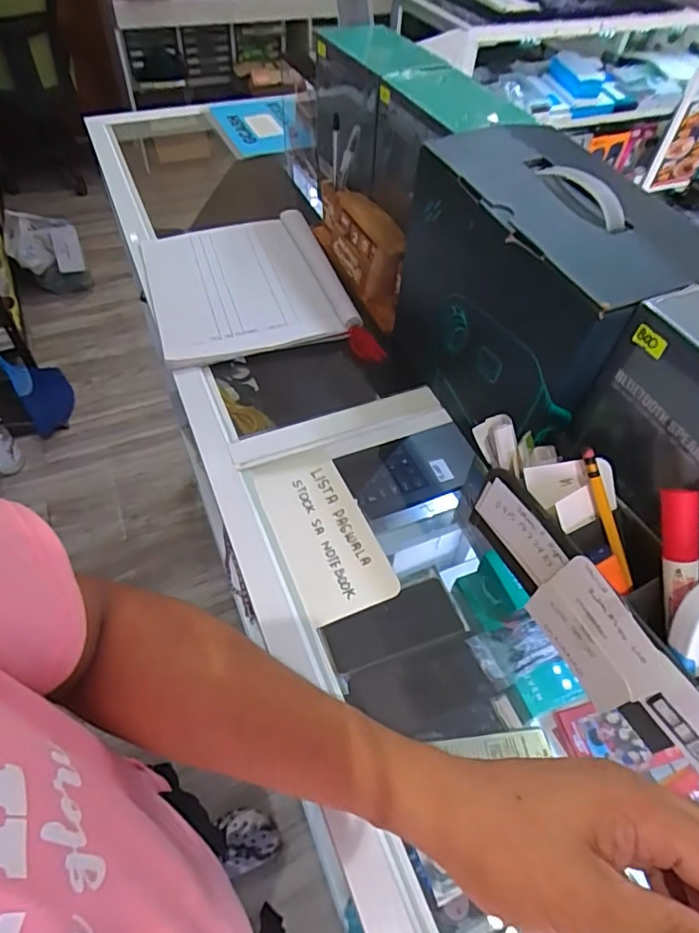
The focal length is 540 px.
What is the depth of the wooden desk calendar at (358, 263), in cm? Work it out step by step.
Edge pixels: (321, 183), (396, 305)
Real size ≈ 17.5 cm
Apparent size = √((396 − 321)² + (305 − 183)²) = 143 px
Depth = focal length × real size / apparent size = 540 × 17.5 / 143 = 66.1 cm
